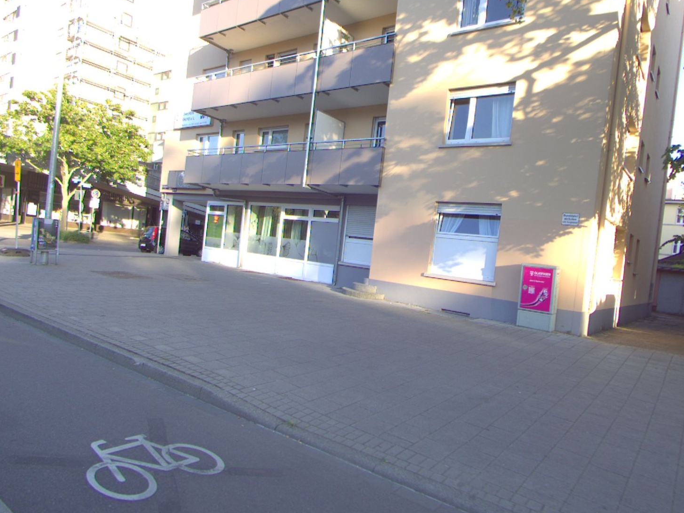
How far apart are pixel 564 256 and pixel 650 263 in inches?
441

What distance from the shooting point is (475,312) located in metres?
10.8

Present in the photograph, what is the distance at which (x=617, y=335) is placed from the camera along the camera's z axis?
35.1 ft

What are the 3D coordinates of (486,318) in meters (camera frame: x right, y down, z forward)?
(3.39, 1.40, 10.61)

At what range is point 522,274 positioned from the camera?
981 cm

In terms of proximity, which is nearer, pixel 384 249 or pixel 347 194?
pixel 384 249

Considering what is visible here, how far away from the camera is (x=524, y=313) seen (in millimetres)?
9769

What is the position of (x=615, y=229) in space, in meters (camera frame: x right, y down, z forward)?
(6.90, -0.67, 11.26)

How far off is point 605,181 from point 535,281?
265cm

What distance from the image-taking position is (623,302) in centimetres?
1344

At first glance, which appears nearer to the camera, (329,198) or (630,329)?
(630,329)

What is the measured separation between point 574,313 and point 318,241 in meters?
9.29

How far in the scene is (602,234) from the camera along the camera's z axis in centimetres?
969

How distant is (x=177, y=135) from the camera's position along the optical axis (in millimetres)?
22310

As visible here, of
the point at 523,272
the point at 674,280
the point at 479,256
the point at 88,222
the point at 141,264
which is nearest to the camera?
the point at 523,272

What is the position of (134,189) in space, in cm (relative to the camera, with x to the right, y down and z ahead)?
(-1730, -538, 4067)

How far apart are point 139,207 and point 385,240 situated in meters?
46.1

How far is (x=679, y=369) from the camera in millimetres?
7028

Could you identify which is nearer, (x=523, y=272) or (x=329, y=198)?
(x=523, y=272)

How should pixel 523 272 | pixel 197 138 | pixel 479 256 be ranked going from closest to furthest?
1. pixel 523 272
2. pixel 479 256
3. pixel 197 138

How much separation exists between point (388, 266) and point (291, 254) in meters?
5.78

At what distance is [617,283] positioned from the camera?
12.2m

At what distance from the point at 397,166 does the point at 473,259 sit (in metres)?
3.24
